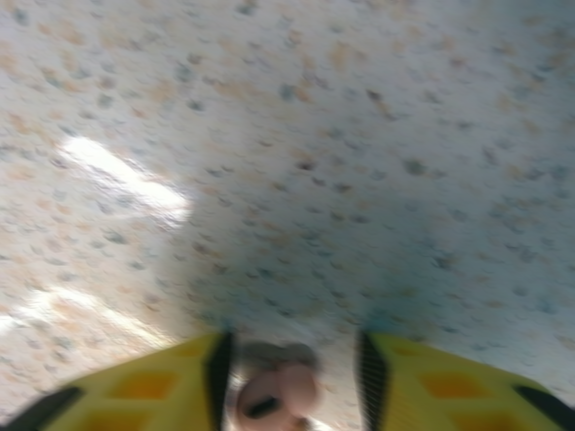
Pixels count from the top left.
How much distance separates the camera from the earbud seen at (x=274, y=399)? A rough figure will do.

Estimated at 8 cm.

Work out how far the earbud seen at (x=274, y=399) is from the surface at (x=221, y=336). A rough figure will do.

It comes to 2 cm.

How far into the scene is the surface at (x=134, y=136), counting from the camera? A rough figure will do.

Estimated at 7 cm.

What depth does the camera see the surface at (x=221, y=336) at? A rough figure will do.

Approximately 9 cm.

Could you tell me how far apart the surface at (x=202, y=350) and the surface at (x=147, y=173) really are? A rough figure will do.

Looks like 4 cm.

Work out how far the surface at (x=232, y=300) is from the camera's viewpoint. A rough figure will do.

Roughly 9 cm.

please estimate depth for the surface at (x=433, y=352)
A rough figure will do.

Close to 8 cm.

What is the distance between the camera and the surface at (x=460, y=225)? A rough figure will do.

The surface at (x=460, y=225) sits about 8 cm away.

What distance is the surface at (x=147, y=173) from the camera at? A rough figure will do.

Approximately 8 cm.

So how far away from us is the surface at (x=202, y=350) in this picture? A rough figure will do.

Estimated at 8 cm.

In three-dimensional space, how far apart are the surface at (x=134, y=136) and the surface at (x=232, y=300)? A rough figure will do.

Roughly 4 cm.

